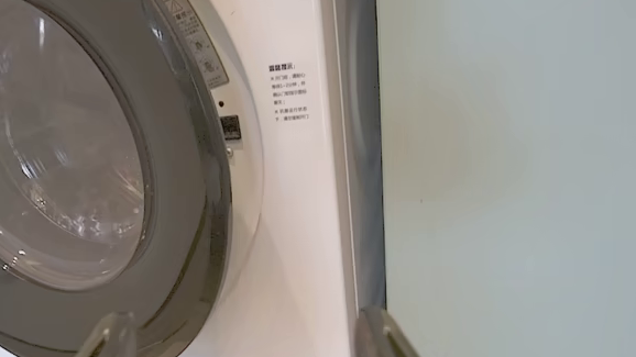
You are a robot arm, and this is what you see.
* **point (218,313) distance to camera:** 22in
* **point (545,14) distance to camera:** 17in
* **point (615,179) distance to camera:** 18in
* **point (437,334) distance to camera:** 21in
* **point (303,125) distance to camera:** 19in
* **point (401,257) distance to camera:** 20in
